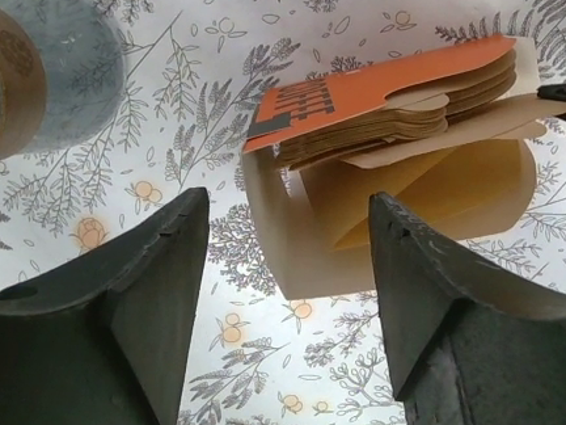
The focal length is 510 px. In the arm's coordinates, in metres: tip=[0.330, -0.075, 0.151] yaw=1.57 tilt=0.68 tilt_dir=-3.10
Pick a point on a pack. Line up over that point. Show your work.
Pack: pixel (396, 93)
Where the gripper would land: (289, 179)
Offset right in the image ≈ 0.037 m
Offset up in the image ≈ 0.029 m
Image right, in the arm's axes = (cos(yaw), sin(yaw)) = (cos(1.57), sin(1.57)) = (0.001, 1.000)
Image up, in the arm's axes = (-sin(yaw), cos(yaw)) = (-1.000, 0.001)
Move = offset right × image right + offset up × image up = 0.037 × (0.001, 1.000) + 0.029 × (-1.000, 0.001) = (-0.029, 0.037) m
Goal = tip + move = (0.330, -0.075) + (-0.029, 0.037) = (0.301, -0.038) m
Length of the move = √((-0.029)² + 0.037²) = 0.047 m
Lined up to begin with (within 0.02 m)? 0.047 ≥ 0.02, so no
